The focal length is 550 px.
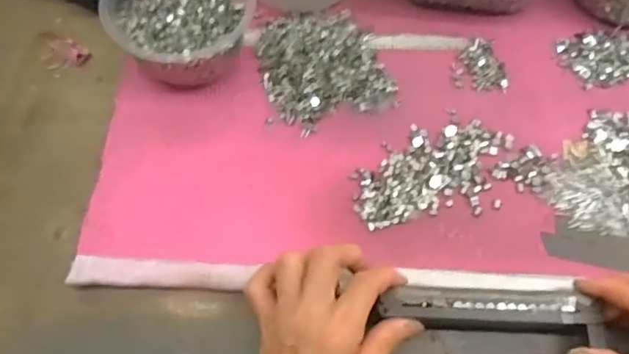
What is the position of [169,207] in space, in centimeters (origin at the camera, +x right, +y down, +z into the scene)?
(-11.0, 2.3, 42.3)

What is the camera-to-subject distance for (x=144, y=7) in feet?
1.512

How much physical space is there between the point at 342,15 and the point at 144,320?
1.015ft

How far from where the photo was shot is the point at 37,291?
38.6 cm

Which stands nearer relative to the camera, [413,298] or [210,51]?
[413,298]

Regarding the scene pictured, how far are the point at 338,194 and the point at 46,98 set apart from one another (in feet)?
0.867

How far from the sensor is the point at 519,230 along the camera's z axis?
414 mm

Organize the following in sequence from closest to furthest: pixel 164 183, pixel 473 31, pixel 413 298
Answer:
pixel 413 298 < pixel 164 183 < pixel 473 31

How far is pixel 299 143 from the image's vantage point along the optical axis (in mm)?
444

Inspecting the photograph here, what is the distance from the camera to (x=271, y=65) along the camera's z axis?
46.9cm

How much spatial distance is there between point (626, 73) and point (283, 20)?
1.000ft

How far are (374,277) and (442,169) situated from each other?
120 millimetres

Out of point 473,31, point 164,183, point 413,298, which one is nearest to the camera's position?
point 413,298

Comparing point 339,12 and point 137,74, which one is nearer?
point 137,74

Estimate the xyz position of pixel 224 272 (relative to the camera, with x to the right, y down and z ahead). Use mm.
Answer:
(-63, 67, 387)

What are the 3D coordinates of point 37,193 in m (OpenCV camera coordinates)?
(-0.213, 0.013, 0.432)

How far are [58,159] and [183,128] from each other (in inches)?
4.02

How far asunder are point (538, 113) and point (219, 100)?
0.267 m

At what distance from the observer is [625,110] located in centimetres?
46.6

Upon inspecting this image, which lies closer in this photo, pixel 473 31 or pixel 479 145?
pixel 479 145

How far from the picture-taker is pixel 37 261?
0.400 meters

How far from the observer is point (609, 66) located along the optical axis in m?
0.482

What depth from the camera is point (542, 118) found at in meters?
0.462
